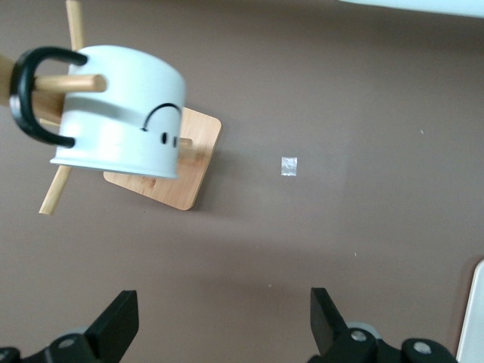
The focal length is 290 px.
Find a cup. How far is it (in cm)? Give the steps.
Position in the image: (122, 128)
Edge pixels: (89, 168), (102, 45)
Apparent size = √((102 − 89)² + (168 − 45)²) = 124 px
True size ≈ 8.4 cm
Distance = focal length × true size ÷ apparent size = 290 × 8.4 ÷ 124 = 19.6 cm
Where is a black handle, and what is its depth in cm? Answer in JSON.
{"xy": [23, 79], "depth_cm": 17.0}
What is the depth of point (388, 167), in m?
0.461
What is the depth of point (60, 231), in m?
0.499
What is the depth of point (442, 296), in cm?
44.8
